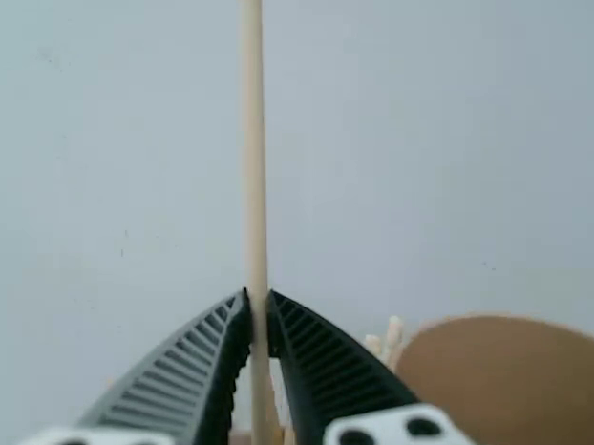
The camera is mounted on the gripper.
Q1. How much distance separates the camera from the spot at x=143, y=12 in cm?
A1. 30.1cm

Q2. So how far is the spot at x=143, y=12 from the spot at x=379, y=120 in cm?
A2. 18.5cm

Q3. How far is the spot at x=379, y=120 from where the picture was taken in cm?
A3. 33.0cm

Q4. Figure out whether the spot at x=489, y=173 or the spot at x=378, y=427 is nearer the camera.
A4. the spot at x=378, y=427

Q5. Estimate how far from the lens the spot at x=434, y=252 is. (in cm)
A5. 35.7cm

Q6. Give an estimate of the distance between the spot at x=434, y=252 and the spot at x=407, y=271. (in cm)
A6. 2.7cm

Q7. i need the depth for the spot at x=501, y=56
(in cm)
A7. 32.7cm

